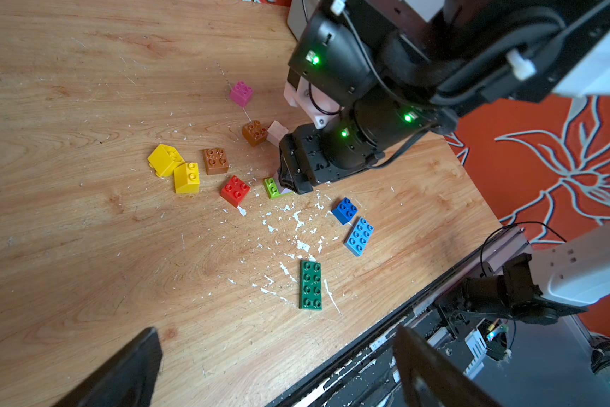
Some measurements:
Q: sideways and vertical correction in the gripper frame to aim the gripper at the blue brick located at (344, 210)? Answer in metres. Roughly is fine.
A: right: 0.12 metres and down: 0.11 metres
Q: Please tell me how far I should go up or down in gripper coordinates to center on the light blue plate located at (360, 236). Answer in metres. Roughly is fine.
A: down: 0.15 metres
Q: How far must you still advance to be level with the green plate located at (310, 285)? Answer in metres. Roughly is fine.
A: 0.20 metres
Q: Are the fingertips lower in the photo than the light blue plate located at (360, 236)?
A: yes
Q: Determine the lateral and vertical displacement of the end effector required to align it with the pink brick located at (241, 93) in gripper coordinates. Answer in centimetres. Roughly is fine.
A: left: 6 centimetres and up: 6 centimetres
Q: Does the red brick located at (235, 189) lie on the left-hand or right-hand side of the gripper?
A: left
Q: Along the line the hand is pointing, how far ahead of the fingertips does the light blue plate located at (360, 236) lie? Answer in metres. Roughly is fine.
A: 0.28 metres
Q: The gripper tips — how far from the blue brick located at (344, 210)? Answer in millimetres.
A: 343 millimetres
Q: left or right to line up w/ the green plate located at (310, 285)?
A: right
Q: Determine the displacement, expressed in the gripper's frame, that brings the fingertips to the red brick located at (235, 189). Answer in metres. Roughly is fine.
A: left: 0.06 metres, down: 0.05 metres and forward: 0.26 metres
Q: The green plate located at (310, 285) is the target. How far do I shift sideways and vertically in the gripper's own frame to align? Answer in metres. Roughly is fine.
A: right: 0.05 metres and down: 0.17 metres
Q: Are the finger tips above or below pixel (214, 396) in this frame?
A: above
